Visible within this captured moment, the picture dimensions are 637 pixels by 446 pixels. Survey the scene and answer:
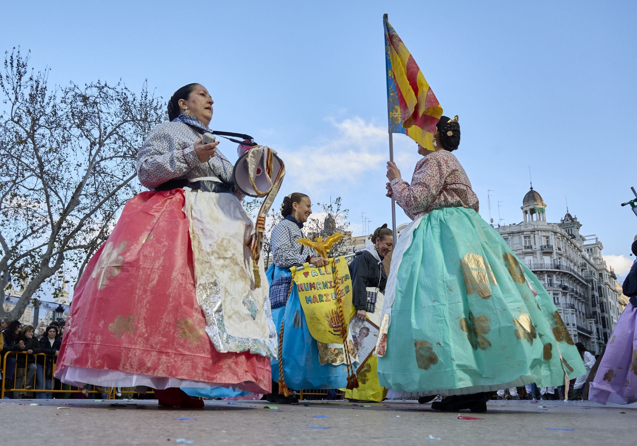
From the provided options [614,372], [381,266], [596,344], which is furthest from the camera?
[596,344]

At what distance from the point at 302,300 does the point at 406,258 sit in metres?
1.61

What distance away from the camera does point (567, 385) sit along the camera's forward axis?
385 centimetres

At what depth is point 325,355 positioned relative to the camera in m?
5.52

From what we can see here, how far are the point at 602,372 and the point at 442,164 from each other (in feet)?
9.80

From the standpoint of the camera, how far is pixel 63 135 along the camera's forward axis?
57.8 ft

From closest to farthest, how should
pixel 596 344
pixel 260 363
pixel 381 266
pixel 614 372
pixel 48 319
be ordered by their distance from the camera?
pixel 260 363
pixel 614 372
pixel 381 266
pixel 48 319
pixel 596 344

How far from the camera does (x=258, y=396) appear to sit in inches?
178

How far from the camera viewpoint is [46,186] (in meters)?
17.4

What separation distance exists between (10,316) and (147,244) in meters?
15.4

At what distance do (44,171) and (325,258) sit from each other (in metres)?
14.2

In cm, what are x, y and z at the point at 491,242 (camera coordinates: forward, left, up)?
(416, -118, -13)

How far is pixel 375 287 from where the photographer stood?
277 inches

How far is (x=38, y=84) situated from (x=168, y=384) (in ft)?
54.6

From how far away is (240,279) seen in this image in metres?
3.80

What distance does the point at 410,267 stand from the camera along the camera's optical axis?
4066mm

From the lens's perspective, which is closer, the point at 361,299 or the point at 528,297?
the point at 528,297

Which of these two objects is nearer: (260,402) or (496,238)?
(496,238)

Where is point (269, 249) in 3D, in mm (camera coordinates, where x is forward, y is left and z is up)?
(22641, 1831, -999)

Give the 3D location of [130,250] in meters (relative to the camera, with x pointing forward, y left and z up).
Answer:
(3.47, 1.07, -0.16)

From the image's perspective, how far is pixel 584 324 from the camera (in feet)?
243

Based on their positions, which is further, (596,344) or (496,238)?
(596,344)

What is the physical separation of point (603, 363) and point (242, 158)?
4.16 metres
